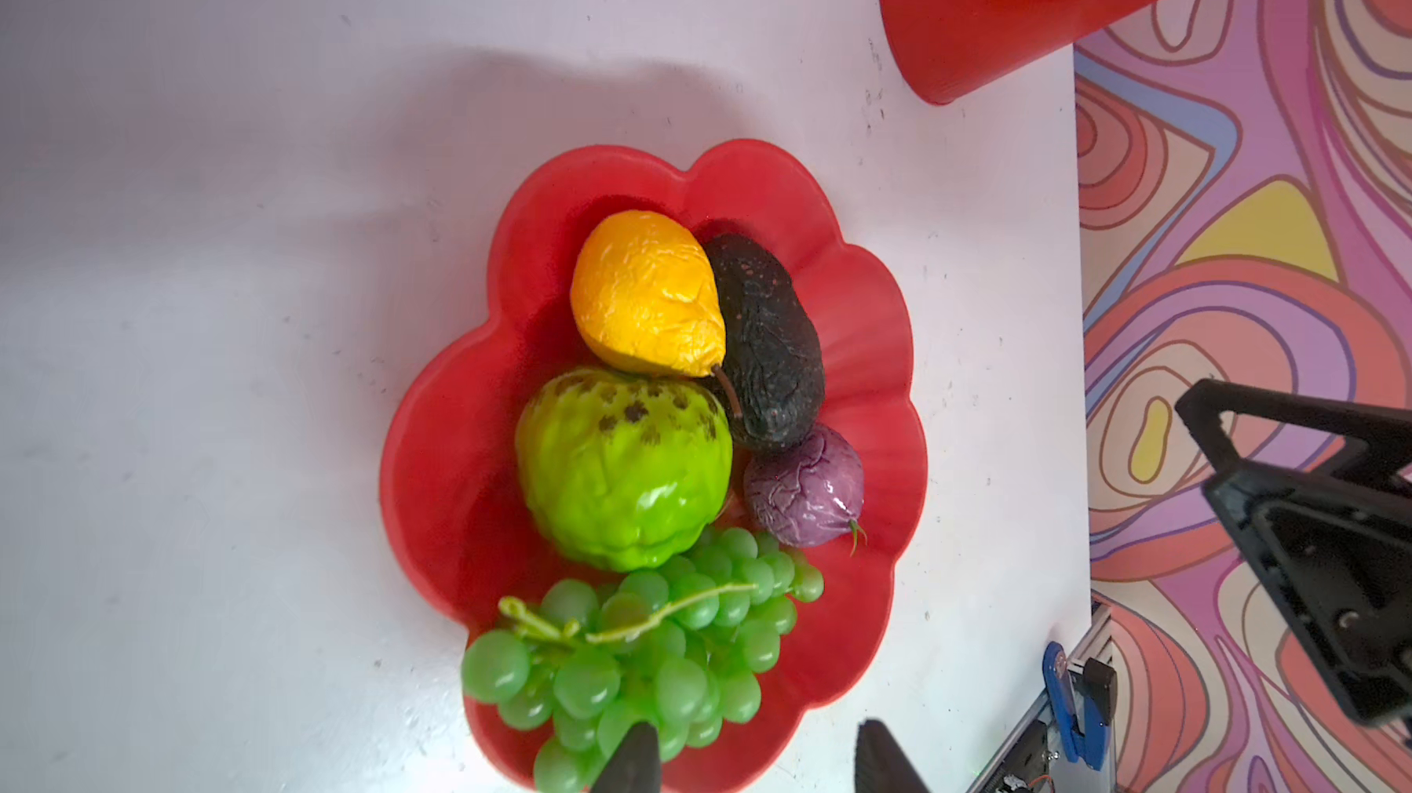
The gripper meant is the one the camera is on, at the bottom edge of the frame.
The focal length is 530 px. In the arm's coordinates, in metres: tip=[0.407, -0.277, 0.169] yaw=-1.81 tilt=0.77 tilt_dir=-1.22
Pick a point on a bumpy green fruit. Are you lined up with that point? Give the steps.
Bumpy green fruit: at (624, 441)
Where the gripper would land, going straight down: (564, 612)
Offset right in the image ≈ 0.017 m
Offset up in the image ≈ 0.049 m
Image right, in the arm's axes = (cos(yaw), sin(yaw)) = (cos(-1.81), sin(-1.81)) = (-0.237, -0.972)
Image up, in the arm's axes = (-sin(yaw), cos(yaw)) = (0.972, -0.237)
Move = offset right × image right + offset up × image up = 0.017 × (-0.237, -0.972) + 0.049 × (0.972, -0.237) = (0.044, -0.028) m
New position = tip + move = (0.407, -0.277) + (0.044, -0.028) = (0.451, -0.305) m
Length of the move = √(0.044² + (-0.028)²) = 0.052 m
Lined up (within 0.02 m)? 0.052 ≥ 0.02, so no
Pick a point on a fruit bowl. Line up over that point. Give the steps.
Fruit bowl: at (472, 550)
Where the gripper would land, going straight down: (564, 612)
Offset right in the image ≈ -0.019 m
Offset up in the image ≈ 0.016 m
Image right, in the arm's axes = (cos(yaw), sin(yaw)) = (cos(-1.81), sin(-1.81)) = (-0.237, -0.972)
Image up, in the arm's axes = (-sin(yaw), cos(yaw)) = (0.972, -0.237)
Move = offset right × image right + offset up × image up = -0.019 × (-0.237, -0.972) + 0.016 × (0.972, -0.237) = (0.020, 0.015) m
New position = tip + move = (0.407, -0.277) + (0.020, 0.015) = (0.427, -0.262) m
Length of the move = √(0.020² + 0.015²) = 0.025 m
Already lined up (within 0.02 m)? 0.025 ≥ 0.02, so no
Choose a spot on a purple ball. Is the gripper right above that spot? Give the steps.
Purple ball: at (802, 485)
Where the gripper would land, going straight down: (564, 612)
Offset right in the image ≈ 0.116 m
Offset up in the image ≈ 0.027 m
Image right, in the arm's axes = (cos(yaw), sin(yaw)) = (cos(-1.81), sin(-1.81)) = (-0.237, -0.972)
Image up, in the arm's axes = (-sin(yaw), cos(yaw)) = (0.972, -0.237)
Move = offset right × image right + offset up × image up = 0.116 × (-0.237, -0.972) + 0.027 × (0.972, -0.237) = (-0.001, -0.119) m
New position = tip + move = (0.407, -0.277) + (-0.001, -0.119) = (0.406, -0.396) m
Length of the move = √((-0.001)² + (-0.119)²) = 0.119 m
Lined up (within 0.02 m)? 0.119 ≥ 0.02, so no
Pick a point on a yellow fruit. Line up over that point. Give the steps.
Yellow fruit: at (651, 324)
Where the gripper would land, going straight down: (564, 612)
Offset right in the image ≈ 0.032 m
Offset up in the image ≈ 0.087 m
Image right, in the arm's axes = (cos(yaw), sin(yaw)) = (cos(-1.81), sin(-1.81)) = (-0.237, -0.972)
Image up, in the arm's axes = (-sin(yaw), cos(yaw)) = (0.972, -0.237)
Move = offset right × image right + offset up × image up = 0.032 × (-0.237, -0.972) + 0.087 × (0.972, -0.237) = (0.077, -0.052) m
New position = tip + move = (0.407, -0.277) + (0.077, -0.052) = (0.484, -0.329) m
Length of the move = √(0.077² + (-0.052)²) = 0.093 m
Already lined up (within 0.02 m)? 0.093 ≥ 0.02, so no
